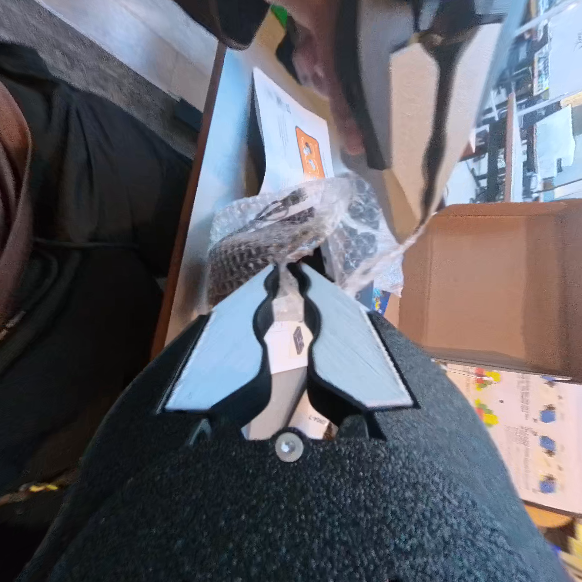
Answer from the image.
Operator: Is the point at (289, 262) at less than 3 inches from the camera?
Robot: no
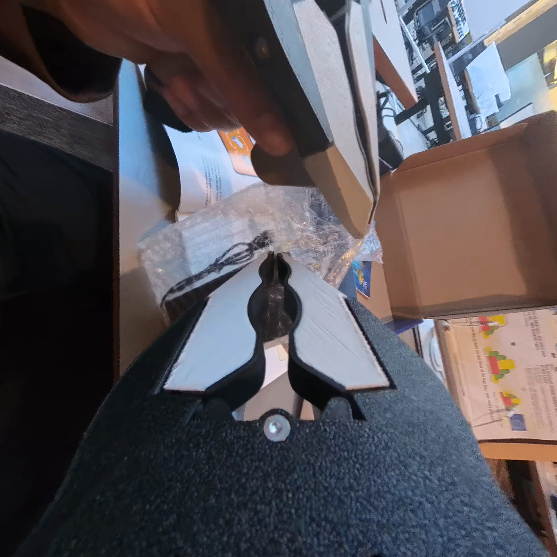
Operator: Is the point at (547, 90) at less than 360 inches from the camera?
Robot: yes
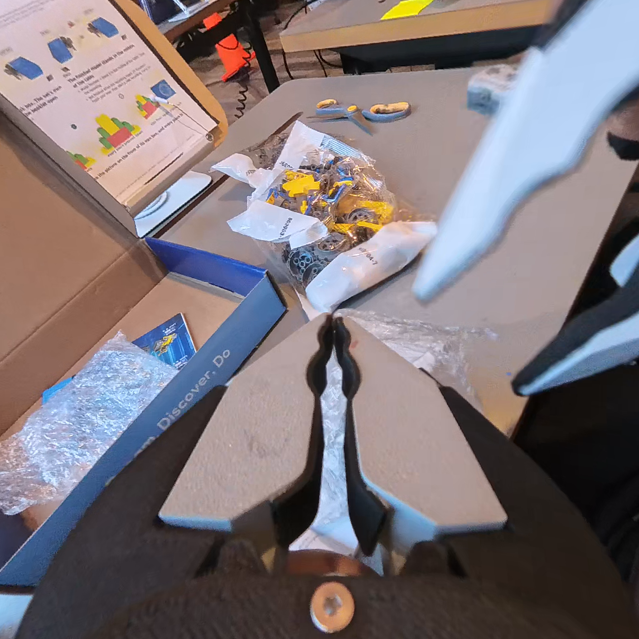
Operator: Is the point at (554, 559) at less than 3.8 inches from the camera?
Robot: yes
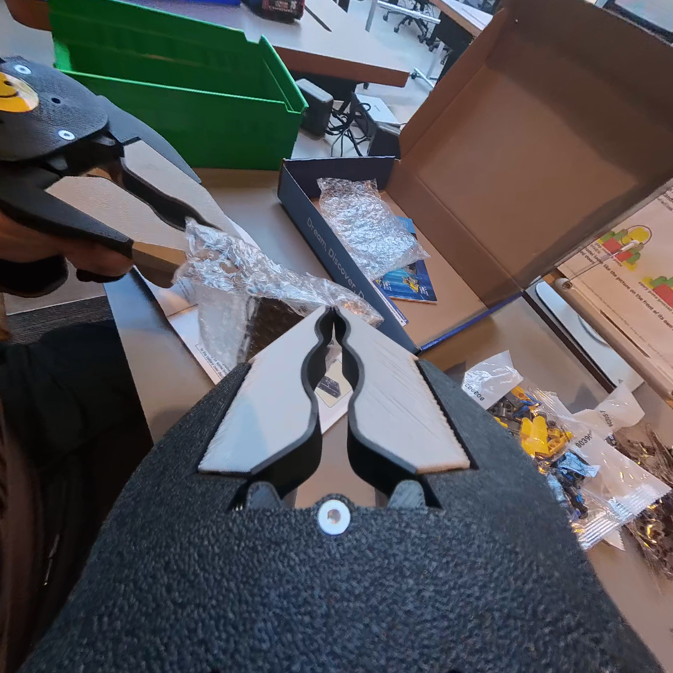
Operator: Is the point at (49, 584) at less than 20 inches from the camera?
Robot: yes
